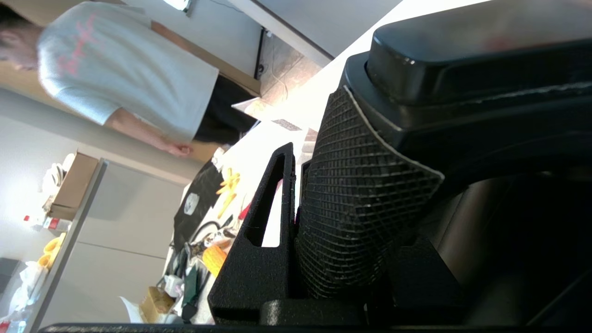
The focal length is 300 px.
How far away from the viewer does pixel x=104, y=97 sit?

approximately 4.1 feet

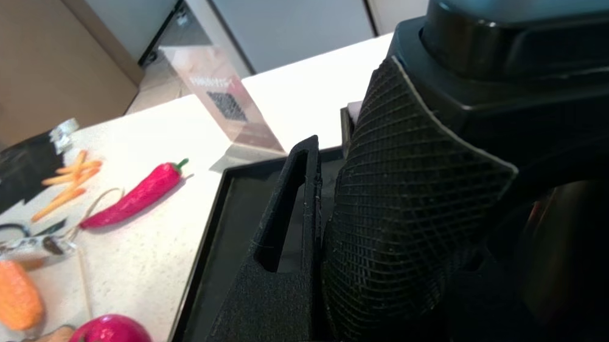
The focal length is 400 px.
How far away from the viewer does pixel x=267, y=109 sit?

approximately 1.9 feet

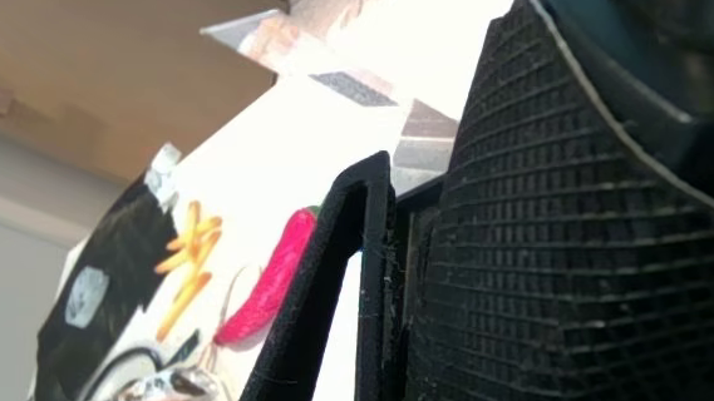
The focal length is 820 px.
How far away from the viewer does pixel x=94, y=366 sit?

approximately 2.9 feet

